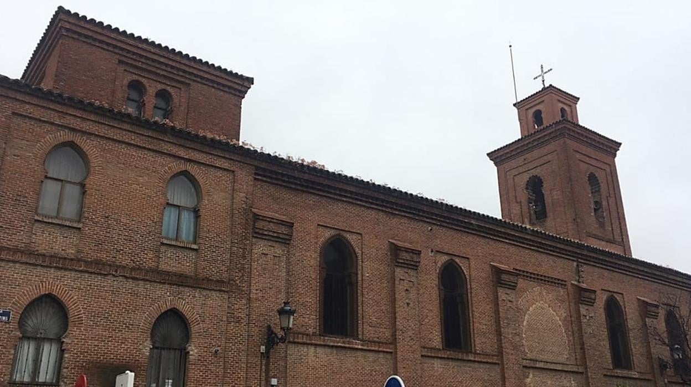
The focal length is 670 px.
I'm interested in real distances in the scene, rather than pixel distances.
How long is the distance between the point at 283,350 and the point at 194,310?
249 centimetres

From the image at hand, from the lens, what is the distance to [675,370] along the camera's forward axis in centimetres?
2591

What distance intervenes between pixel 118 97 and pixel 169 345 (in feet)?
25.0

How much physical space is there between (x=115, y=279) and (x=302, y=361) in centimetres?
492

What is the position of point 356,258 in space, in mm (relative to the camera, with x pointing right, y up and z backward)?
(307, -1745, -18172)

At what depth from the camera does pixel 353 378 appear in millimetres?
16828

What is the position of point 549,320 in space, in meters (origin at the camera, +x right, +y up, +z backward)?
(6.79, -4.21, -22.36)

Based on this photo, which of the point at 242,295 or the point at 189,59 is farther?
the point at 189,59

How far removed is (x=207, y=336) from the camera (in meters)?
14.5

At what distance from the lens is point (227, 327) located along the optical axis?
48.8ft

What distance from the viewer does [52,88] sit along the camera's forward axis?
56.5 ft

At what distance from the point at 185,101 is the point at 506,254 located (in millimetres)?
11286

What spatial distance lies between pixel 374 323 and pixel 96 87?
31.9ft

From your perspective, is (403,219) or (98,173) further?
(403,219)

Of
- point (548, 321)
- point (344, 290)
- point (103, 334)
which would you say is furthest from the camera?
point (548, 321)

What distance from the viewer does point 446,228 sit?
2062 cm

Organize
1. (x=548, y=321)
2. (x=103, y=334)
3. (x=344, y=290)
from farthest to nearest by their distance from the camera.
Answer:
(x=548, y=321), (x=344, y=290), (x=103, y=334)

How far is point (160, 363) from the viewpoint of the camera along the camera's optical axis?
13.9 meters

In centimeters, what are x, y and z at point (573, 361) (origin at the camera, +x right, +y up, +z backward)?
(767, -562, -2256)

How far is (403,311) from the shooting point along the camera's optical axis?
60.2 ft

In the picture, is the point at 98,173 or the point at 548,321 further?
the point at 548,321

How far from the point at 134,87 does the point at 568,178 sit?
1906 centimetres

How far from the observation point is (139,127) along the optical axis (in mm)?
14969
